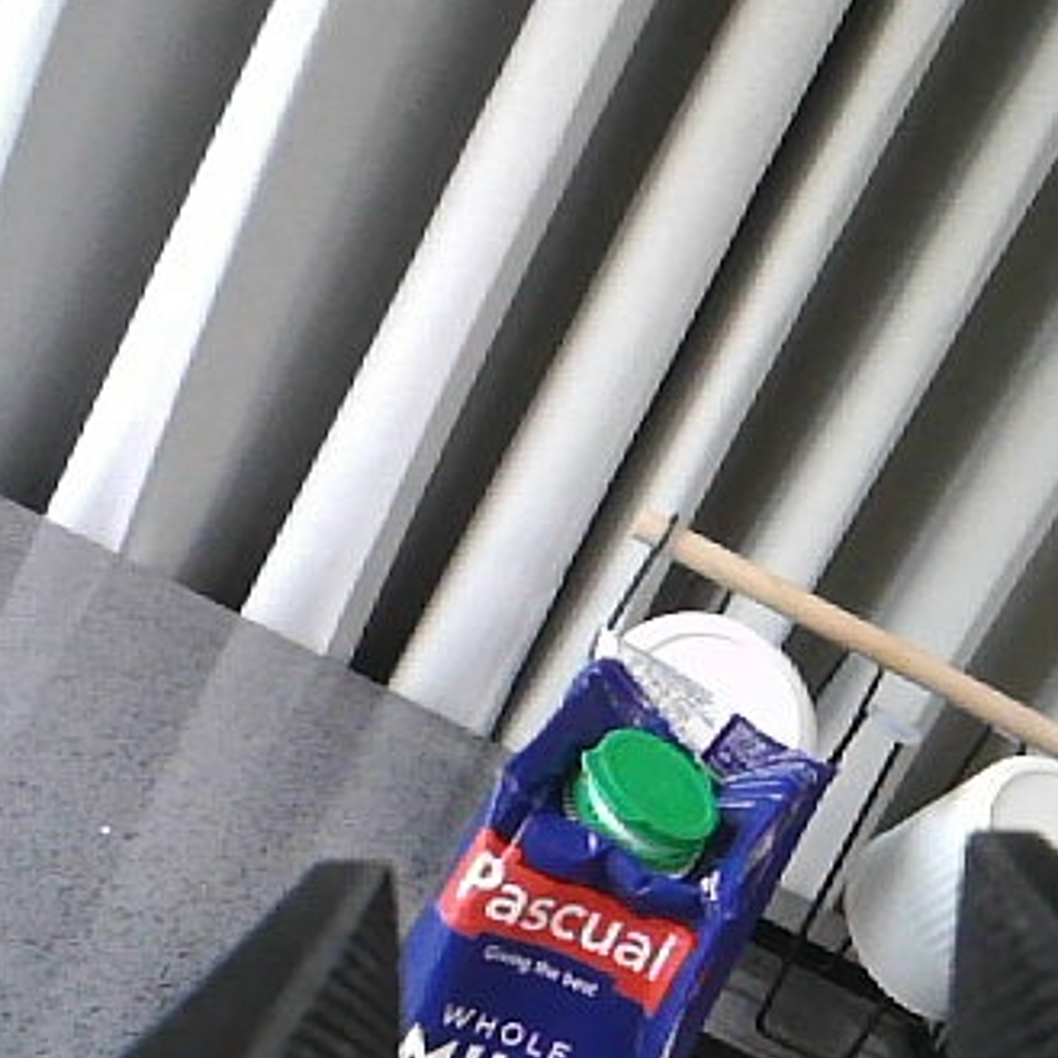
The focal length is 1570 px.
The depth of the green cap at (644, 789) is 12.9 in.
The green cap at (644, 789) is approximately 1.2 in in width.
